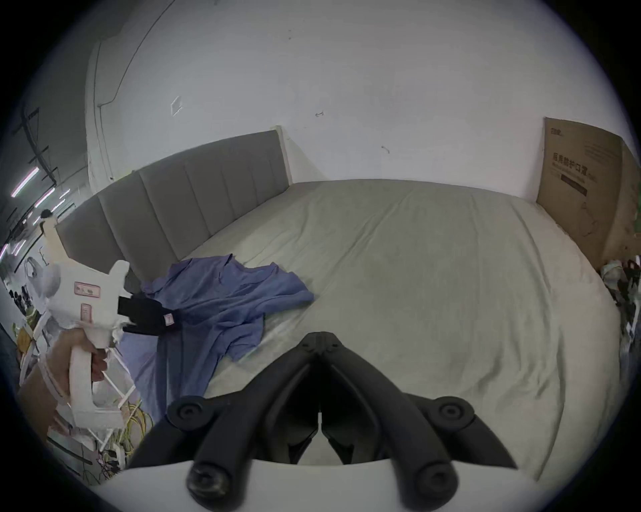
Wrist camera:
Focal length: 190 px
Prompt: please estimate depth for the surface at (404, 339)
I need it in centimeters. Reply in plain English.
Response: Close to 23.6 centimeters.

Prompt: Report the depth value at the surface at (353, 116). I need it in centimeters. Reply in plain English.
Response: 78.5 centimeters from the camera.

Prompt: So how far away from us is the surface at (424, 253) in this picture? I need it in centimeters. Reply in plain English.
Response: Somewhere near 37.8 centimeters.

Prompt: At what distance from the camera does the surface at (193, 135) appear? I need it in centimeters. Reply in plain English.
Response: 120.0 centimeters or so.

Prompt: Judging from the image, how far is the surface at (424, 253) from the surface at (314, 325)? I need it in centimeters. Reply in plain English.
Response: It comes to 27.9 centimeters.

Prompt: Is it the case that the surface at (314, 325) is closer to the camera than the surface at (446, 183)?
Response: yes

